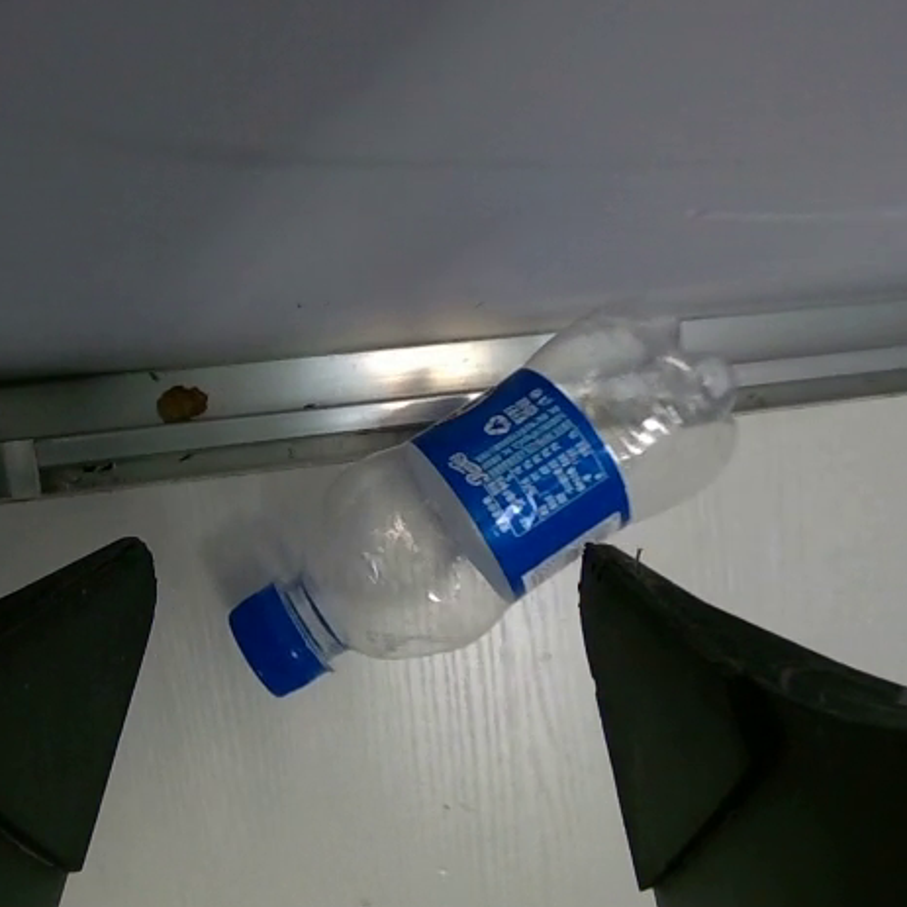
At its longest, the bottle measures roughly 16.2 cm.
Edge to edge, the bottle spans 5.1 cm.
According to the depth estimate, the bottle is 20.4 cm from the camera.
